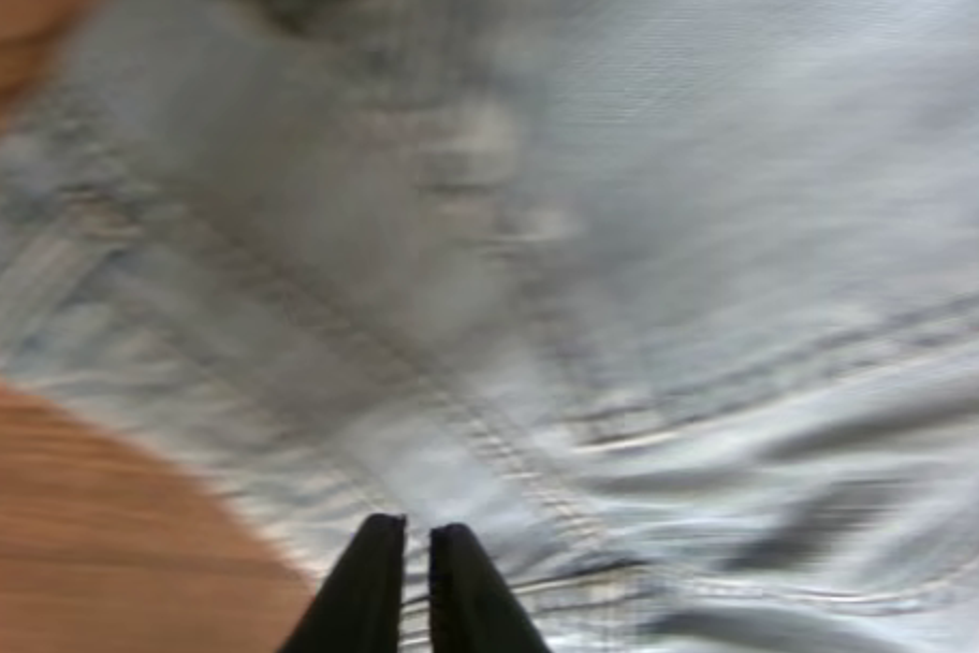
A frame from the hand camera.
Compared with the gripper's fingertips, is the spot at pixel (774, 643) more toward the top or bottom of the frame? bottom
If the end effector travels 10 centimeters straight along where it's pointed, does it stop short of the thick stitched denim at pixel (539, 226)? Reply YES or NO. NO
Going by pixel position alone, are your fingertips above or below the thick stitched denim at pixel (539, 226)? below
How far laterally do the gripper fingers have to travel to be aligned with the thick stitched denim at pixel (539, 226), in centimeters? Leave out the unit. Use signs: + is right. 2.9
